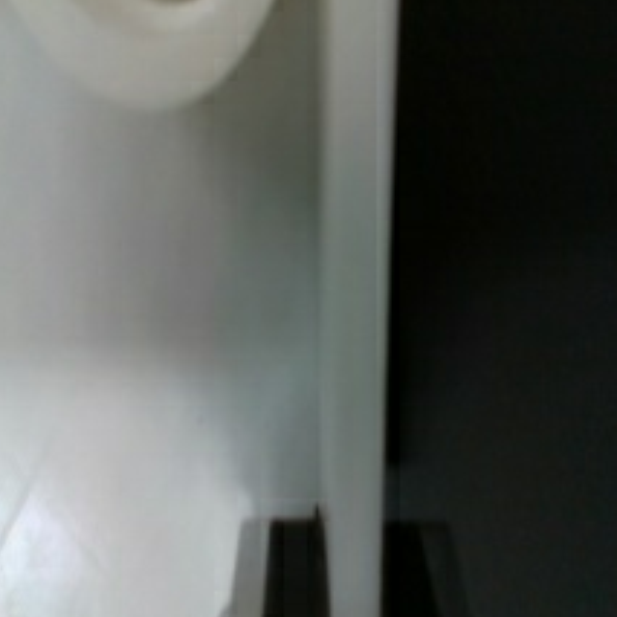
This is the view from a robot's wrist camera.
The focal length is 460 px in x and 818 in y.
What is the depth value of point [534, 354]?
The camera is 9.4 cm from point [534, 354].
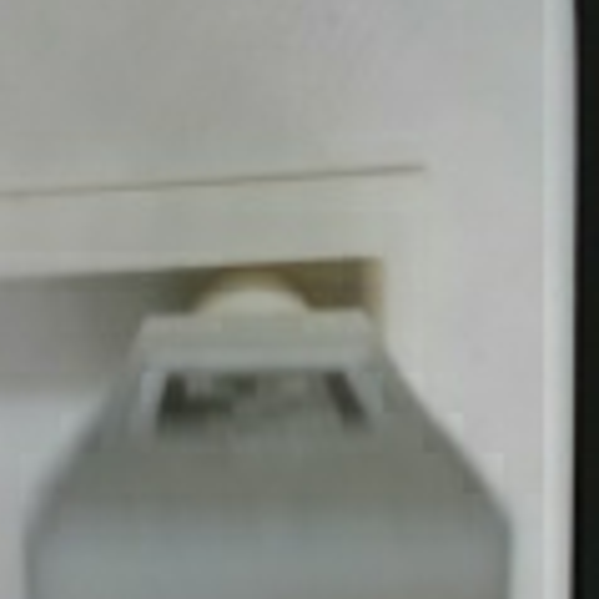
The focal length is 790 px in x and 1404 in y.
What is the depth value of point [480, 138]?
The camera is 11.3 cm from point [480, 138].
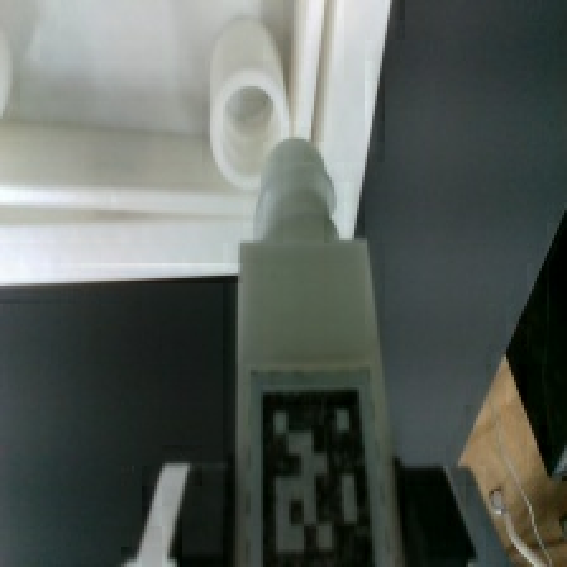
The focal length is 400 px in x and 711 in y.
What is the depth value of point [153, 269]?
The camera is 19.1 cm from point [153, 269].
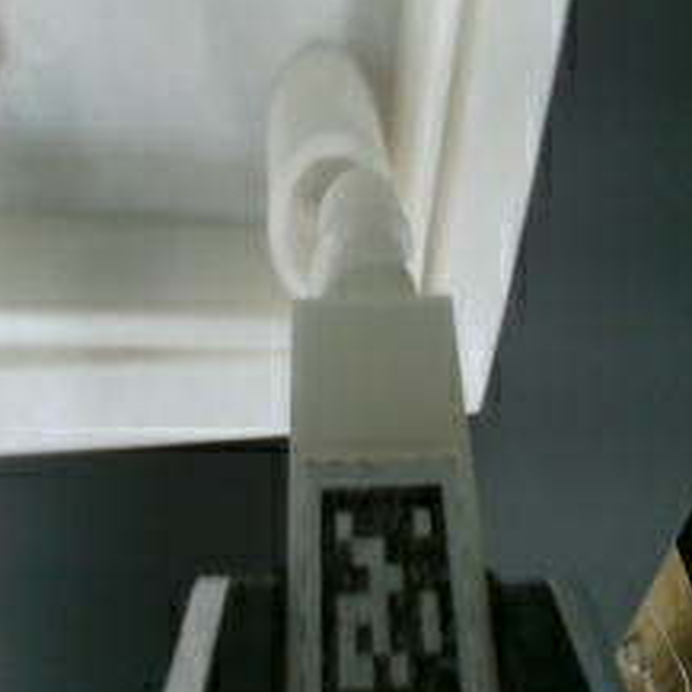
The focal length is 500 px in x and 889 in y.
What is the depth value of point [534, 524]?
The camera is 25.1 cm from point [534, 524].
